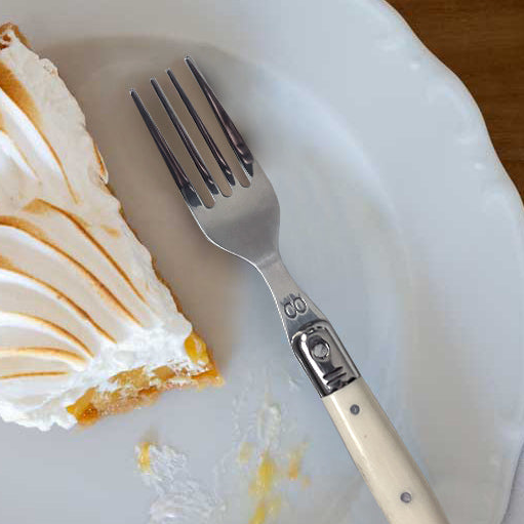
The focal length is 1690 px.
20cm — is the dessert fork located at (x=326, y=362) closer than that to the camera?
nope
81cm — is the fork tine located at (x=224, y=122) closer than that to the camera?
yep
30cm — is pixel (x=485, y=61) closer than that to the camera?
nope
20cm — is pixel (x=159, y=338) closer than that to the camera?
nope
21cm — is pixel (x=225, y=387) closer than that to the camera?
nope
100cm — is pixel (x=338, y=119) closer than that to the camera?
yep
